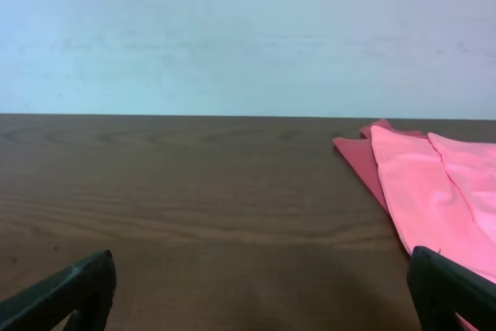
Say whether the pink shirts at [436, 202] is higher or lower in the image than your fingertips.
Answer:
higher
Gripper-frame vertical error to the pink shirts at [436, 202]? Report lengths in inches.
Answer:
4.7 in down
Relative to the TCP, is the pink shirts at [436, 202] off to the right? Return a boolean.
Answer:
true
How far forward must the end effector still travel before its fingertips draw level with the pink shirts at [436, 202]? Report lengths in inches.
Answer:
9.2 in
